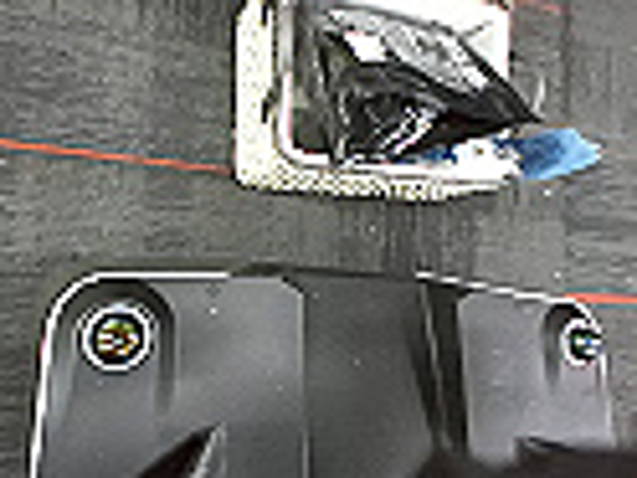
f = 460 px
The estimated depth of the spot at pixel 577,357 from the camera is 58.8 cm.
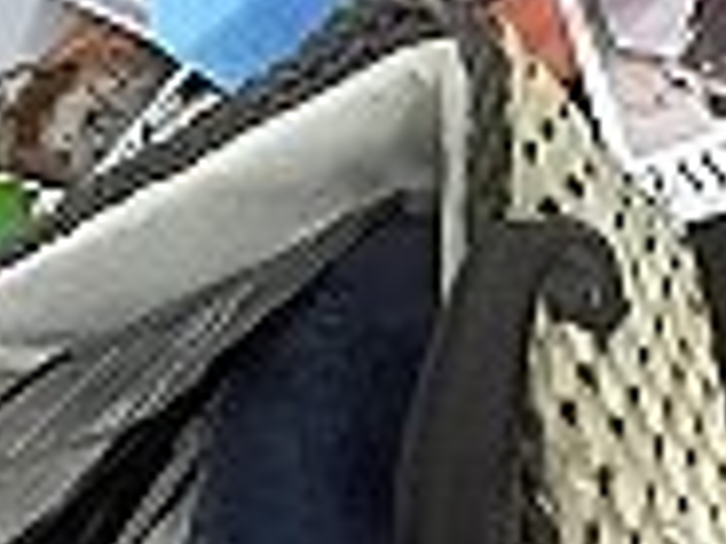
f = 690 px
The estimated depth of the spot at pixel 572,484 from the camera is 17.7 cm.
